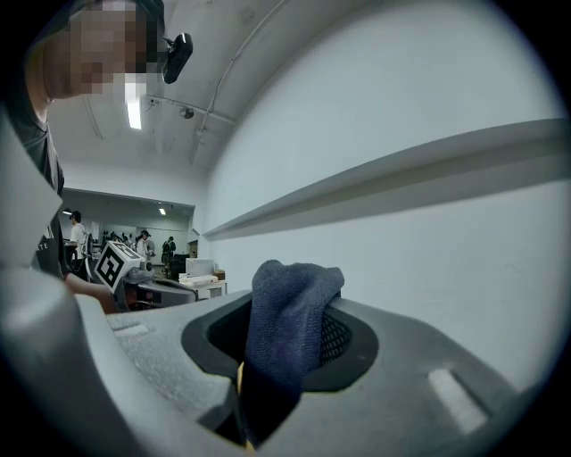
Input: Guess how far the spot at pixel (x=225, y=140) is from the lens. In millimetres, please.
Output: 2065 millimetres
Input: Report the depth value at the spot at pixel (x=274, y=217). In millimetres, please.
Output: 1026 millimetres
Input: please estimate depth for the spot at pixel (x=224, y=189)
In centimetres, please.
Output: 158.2 centimetres
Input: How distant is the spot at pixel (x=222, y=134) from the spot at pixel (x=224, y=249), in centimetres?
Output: 198.2 centimetres
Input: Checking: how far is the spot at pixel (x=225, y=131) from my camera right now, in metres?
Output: 1.946 metres
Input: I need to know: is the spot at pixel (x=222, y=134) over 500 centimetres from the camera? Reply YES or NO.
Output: NO
